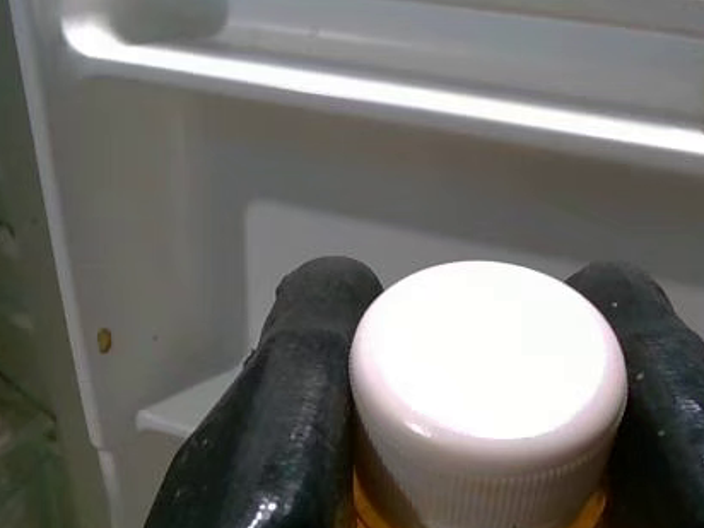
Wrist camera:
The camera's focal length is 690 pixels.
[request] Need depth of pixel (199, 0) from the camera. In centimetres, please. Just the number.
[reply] 33.3
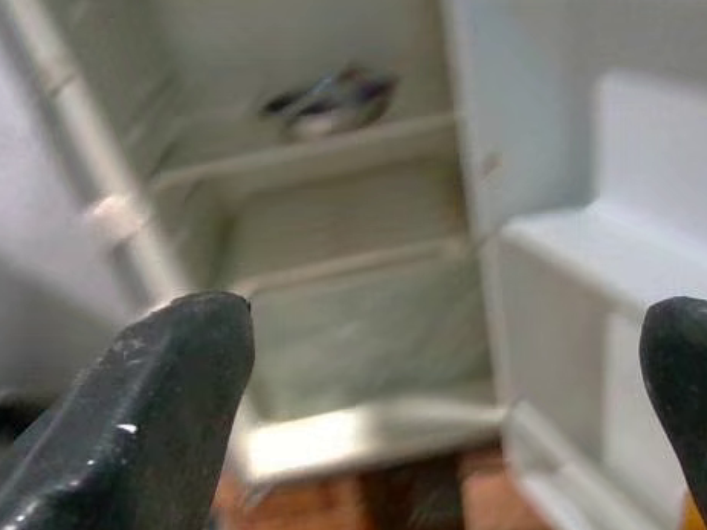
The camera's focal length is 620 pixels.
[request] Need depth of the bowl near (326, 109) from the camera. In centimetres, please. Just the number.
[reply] 68.9
